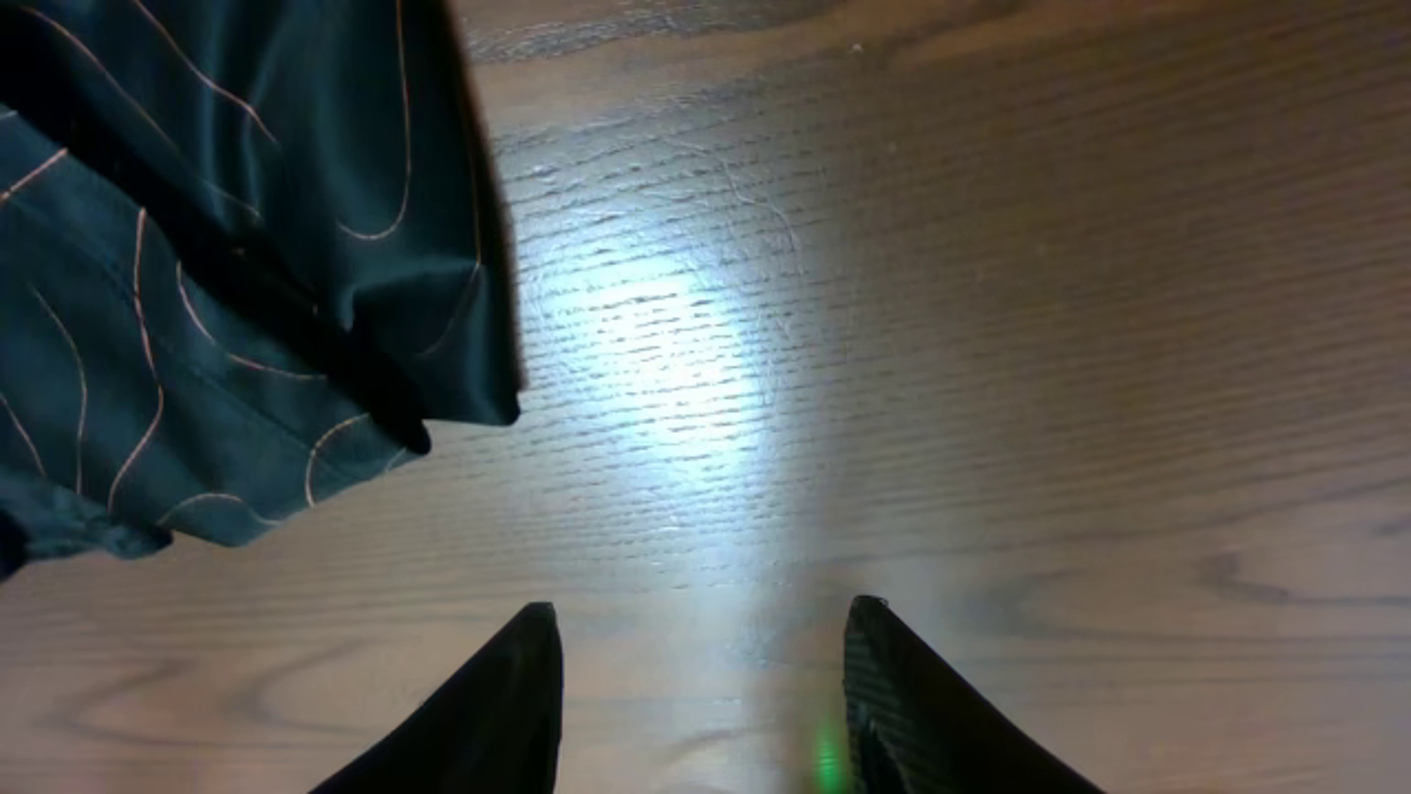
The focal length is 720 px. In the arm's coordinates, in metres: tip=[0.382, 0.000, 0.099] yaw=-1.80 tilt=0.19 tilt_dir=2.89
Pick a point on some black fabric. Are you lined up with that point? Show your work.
Black fabric: pixel (256, 279)
Where the gripper would land: (703, 280)
Error right in the picture ≈ -0.115 m
Error up in the picture ≈ 0.001 m
Picture right, in the arm's axes = (cos(yaw), sin(yaw)) = (cos(-1.80), sin(-1.80)) = (-0.227, -0.974)
Picture up, in the arm's axes = (-sin(yaw), cos(yaw)) = (0.974, -0.227)
Move = error right × picture right + error up × picture up = -0.115 × (-0.227, -0.974) + 0.001 × (0.974, -0.227) = (0.027, 0.112) m
Goal = tip + move = (0.382, 0.000) + (0.027, 0.112) = (0.409, 0.112) m
Distance to move = √(0.027² + 0.112²) = 0.115 m
Lined up (within 0.02 m)? 0.115 ≥ 0.02, so no
